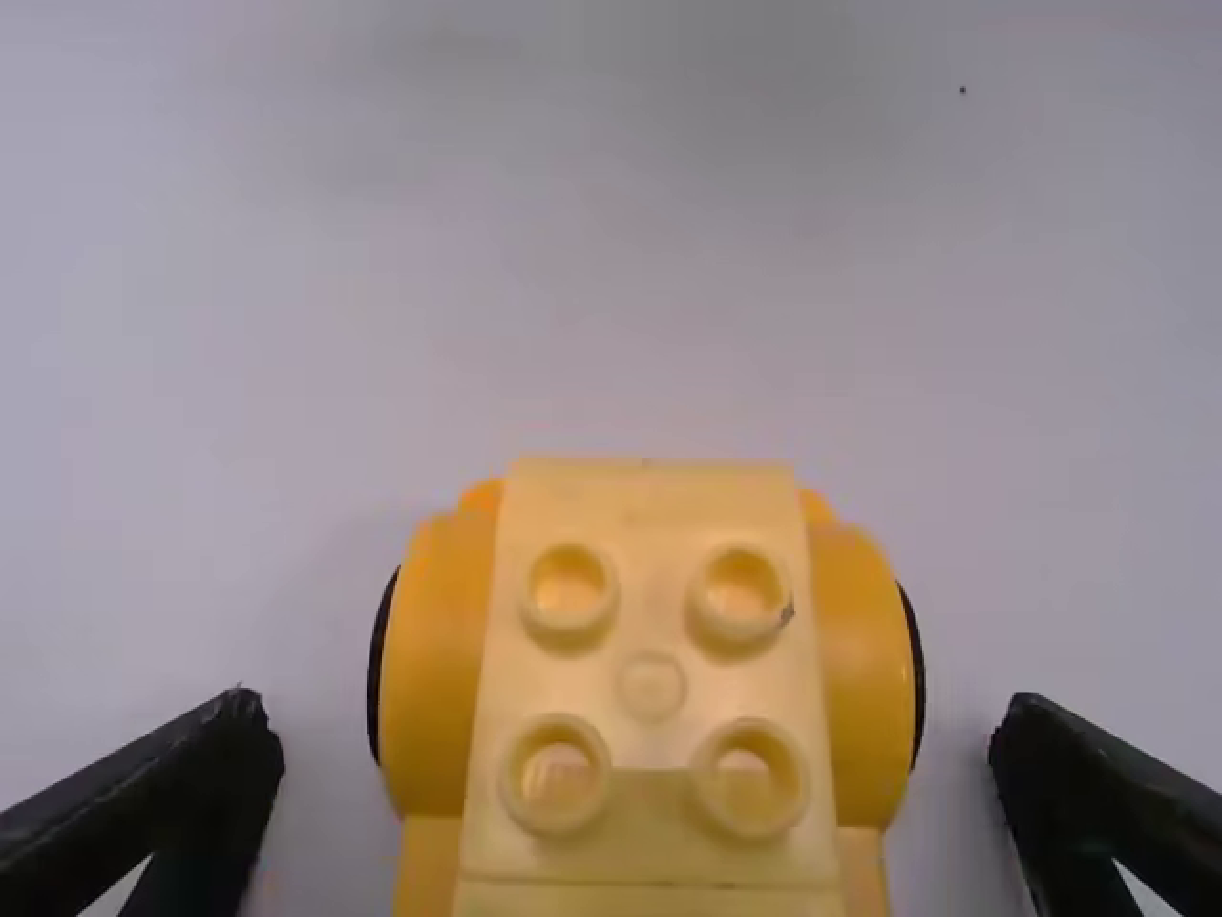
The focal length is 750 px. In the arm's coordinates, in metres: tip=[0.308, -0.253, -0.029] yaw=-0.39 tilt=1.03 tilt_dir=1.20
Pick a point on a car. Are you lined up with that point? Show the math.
Car: pixel (652, 667)
Going straight down, the gripper lands at: (631, 736)
Offset right in the image ~ 0.004 m
Offset up in the image ~ -0.001 m
Image right, in the arm's axes = (cos(yaw), sin(yaw)) = (cos(-0.39), sin(-0.39)) = (0.925, -0.380)
Image up, in the arm's axes = (-sin(yaw), cos(yaw)) = (0.380, 0.925)
Move = offset right * image right + offset up * image up = 0.004 * (0.925, -0.380) + (-0.001) * (0.380, 0.925) = (0.003, -0.002) m
Goal = tip + move = (0.308, -0.253) + (0.003, -0.002) = (0.311, -0.255) m
Length of the move = sqrt(0.003**2 + (-0.002)**2) = 0.004 m
Lined up (within 0.02 m)? 0.004 < 0.02, so yes
